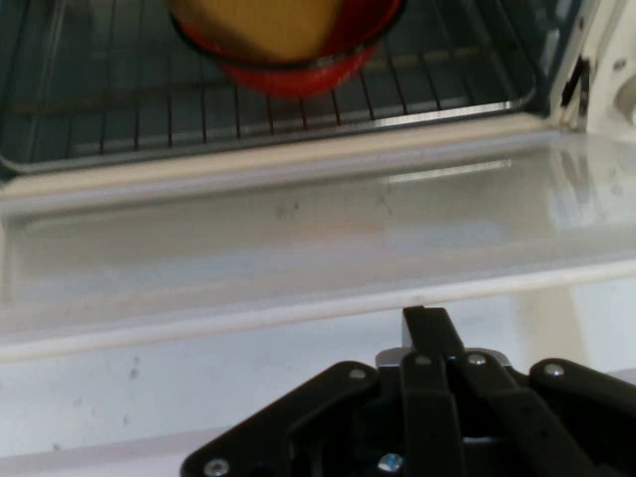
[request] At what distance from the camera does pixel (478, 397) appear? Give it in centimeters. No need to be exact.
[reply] 12 cm.
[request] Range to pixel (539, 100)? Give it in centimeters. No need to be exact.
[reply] 41 cm.
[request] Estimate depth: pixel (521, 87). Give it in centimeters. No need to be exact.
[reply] 42 cm.
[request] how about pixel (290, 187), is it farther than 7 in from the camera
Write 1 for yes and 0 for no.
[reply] 1
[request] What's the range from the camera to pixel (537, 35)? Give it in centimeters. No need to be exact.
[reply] 40 cm.
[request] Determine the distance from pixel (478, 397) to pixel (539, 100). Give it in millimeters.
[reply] 333 mm.
